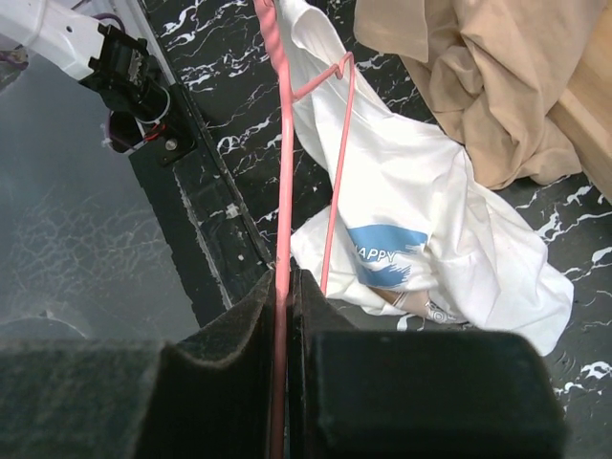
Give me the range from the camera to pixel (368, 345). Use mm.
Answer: Around 36 mm
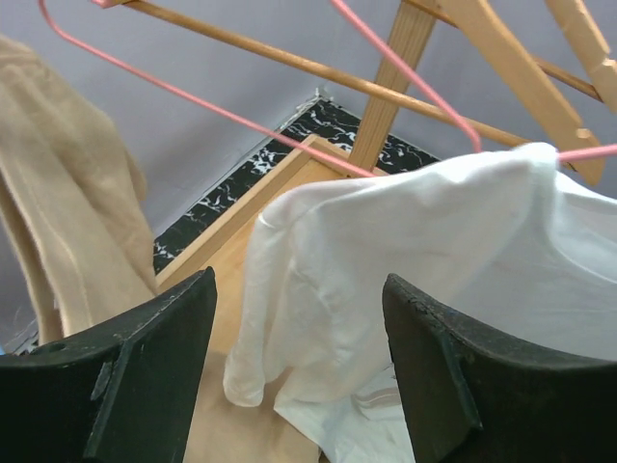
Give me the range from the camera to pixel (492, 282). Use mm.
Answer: Around 220 mm
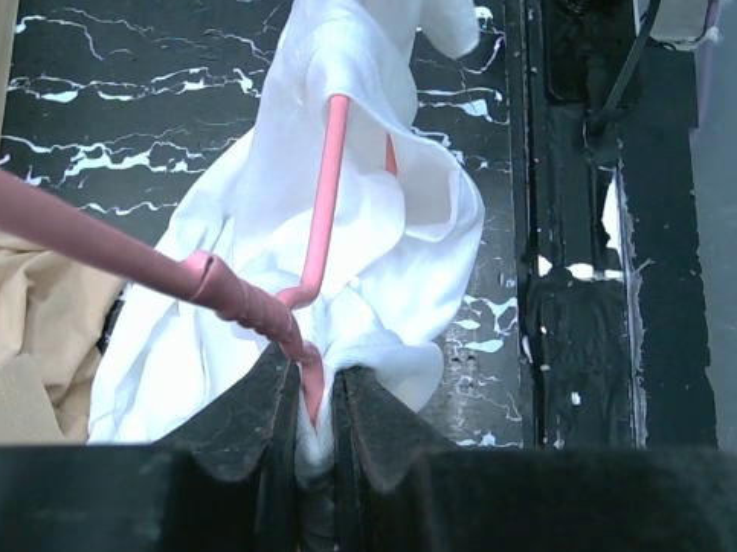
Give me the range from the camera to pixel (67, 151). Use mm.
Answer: Around 424 mm
